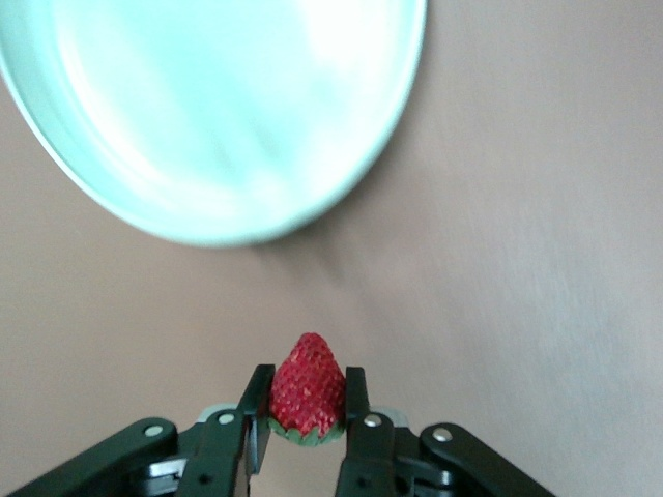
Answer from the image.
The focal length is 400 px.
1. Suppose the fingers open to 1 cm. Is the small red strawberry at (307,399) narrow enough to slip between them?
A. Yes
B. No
B
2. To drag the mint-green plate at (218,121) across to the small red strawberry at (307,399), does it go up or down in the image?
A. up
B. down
B
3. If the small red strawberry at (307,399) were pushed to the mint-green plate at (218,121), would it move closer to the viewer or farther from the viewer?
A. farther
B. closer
A
